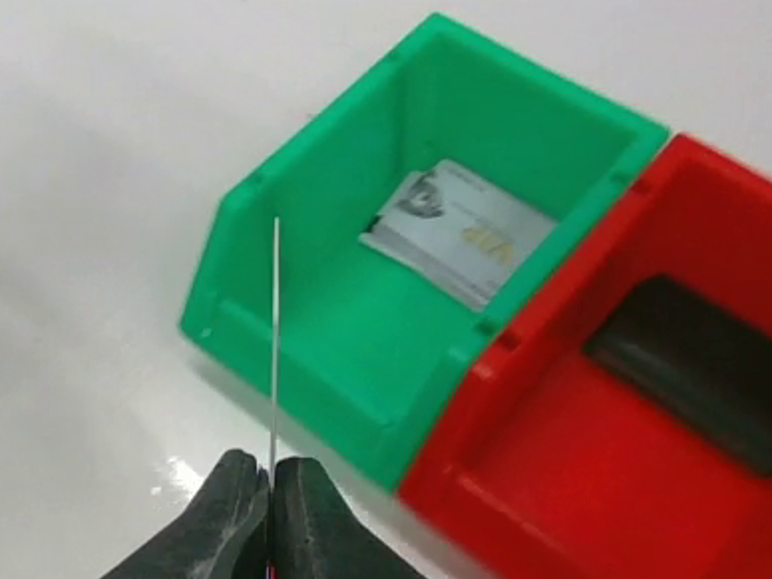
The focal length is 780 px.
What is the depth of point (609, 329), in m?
0.346
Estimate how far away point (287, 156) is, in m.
0.316
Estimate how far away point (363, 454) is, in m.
0.306
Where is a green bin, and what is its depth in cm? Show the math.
Pixel: (379, 345)
Edge pixels: (281, 379), (528, 62)
Apparent span = sqrt((528 - 281)^2 + (379 - 62)^2) = 402 px
Real span ≈ 17.0 cm
Depth = focal length * real span / apparent span = 780 * 17.0 / 402 = 33.0 cm
